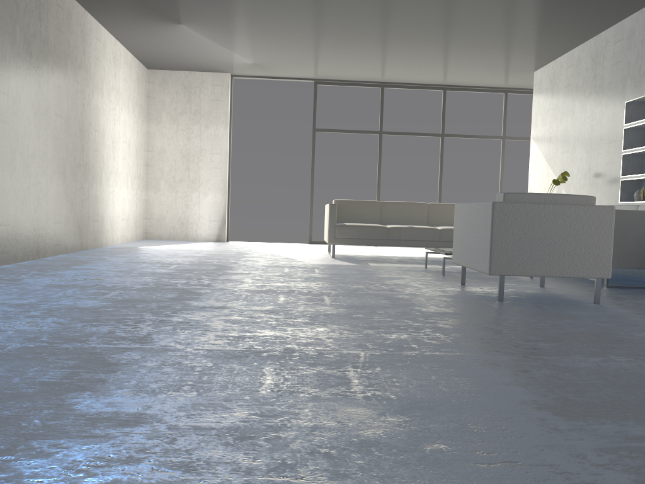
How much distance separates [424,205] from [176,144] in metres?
3.87

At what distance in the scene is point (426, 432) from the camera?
4.21 feet

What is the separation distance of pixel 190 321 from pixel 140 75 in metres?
6.35

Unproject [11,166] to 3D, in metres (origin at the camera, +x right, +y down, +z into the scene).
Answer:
(-2.44, -0.59, 4.39)

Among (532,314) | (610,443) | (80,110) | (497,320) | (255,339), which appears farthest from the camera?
(80,110)

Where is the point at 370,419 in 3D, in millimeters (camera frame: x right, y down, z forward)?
(115, 428, 1349)

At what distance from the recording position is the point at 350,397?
1.50 meters

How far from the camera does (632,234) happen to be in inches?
164

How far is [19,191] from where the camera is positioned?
452 centimetres

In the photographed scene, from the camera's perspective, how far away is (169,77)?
822cm

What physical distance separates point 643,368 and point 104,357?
5.94 ft

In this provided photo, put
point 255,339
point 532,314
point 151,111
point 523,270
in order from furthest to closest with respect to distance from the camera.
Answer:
point 151,111 > point 523,270 > point 532,314 > point 255,339

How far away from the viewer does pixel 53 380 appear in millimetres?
1557

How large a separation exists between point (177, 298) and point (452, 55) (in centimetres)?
530

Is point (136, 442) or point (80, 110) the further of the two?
point (80, 110)

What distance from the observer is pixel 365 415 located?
137cm

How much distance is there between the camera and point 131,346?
77.6 inches

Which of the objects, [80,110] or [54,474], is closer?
[54,474]

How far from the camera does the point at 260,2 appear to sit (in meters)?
5.41

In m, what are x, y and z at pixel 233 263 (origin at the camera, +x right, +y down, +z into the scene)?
(-0.82, 0.19, 5.15)

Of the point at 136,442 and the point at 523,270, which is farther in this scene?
the point at 523,270

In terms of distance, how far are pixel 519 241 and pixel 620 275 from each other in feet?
8.29

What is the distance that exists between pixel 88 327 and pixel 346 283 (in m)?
2.01
